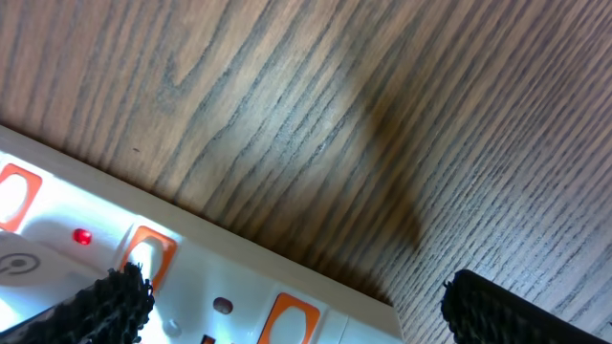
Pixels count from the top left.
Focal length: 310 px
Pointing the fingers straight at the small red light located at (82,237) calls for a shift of 8 centimetres left and 1 centimetre up.
